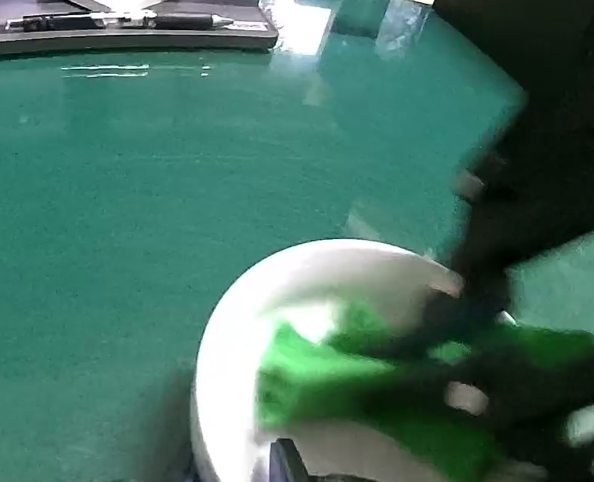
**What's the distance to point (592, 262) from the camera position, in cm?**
32.3 cm

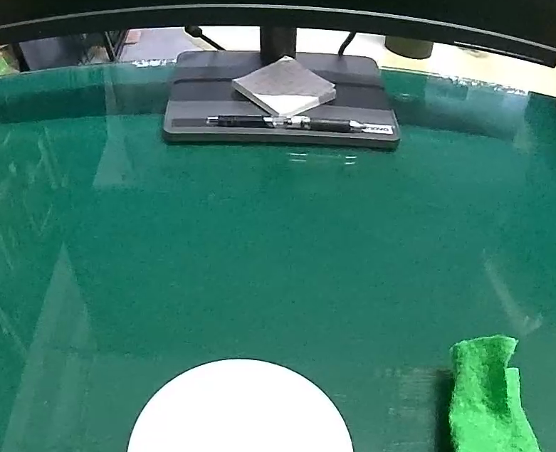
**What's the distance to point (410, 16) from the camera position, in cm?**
43.3 cm

